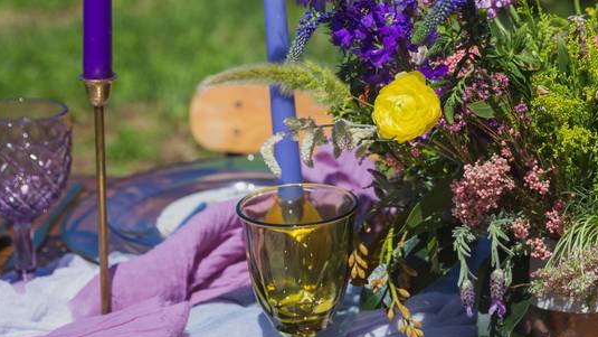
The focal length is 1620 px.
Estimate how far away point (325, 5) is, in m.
1.039
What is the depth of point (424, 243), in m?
1.087
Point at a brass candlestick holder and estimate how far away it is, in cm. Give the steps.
Location: (97, 104)
Opposite edges: (97, 80), (104, 312)
Span in the image = √((104 − 97)² + (312 − 80)²) = 232 px
Physical span ≈ 15.4 cm
Distance from the camera = focal length × physical span ÷ span in the image = 1620 × 15.4 ÷ 232 = 107.5 cm
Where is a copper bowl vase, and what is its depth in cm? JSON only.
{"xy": [596, 335], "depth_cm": 108.3}
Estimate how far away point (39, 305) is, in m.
1.186
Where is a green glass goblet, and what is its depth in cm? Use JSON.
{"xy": [301, 278], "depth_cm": 104.7}
